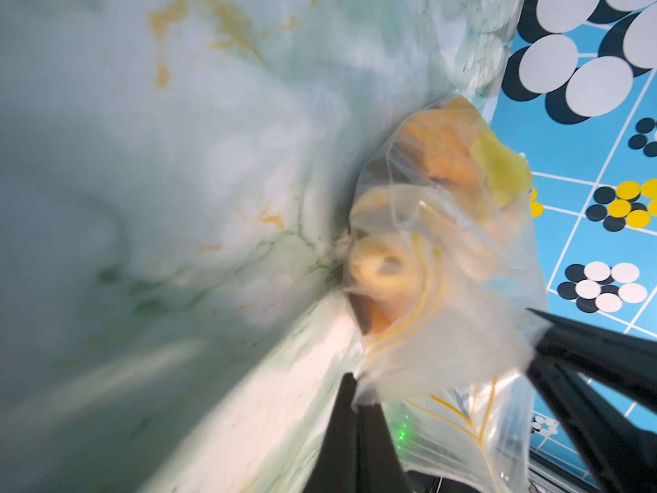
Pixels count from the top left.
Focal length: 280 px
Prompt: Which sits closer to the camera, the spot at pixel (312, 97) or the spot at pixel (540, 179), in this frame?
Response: the spot at pixel (312, 97)

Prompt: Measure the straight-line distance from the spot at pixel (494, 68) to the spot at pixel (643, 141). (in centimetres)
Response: 29.2 cm

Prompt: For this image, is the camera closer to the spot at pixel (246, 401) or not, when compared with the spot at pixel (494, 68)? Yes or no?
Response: yes

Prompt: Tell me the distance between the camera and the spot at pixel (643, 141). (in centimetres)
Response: 37.5 cm

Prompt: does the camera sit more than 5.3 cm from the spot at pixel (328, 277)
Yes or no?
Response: yes

